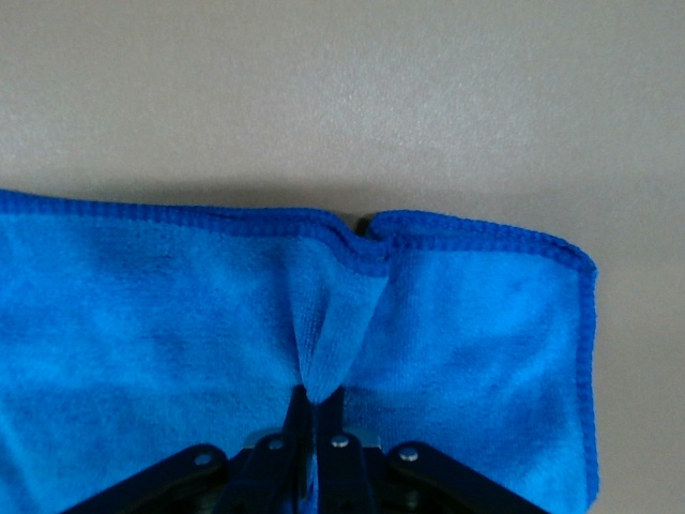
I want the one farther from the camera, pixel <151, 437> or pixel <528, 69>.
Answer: pixel <151, 437>
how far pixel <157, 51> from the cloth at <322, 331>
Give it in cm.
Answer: around 10.1 cm
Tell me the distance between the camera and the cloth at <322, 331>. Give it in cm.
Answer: around 13.8 cm
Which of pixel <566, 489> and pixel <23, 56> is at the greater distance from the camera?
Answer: pixel <566, 489>
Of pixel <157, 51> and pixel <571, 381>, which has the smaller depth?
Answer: pixel <157, 51>
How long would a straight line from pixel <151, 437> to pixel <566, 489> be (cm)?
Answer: around 15.5 cm
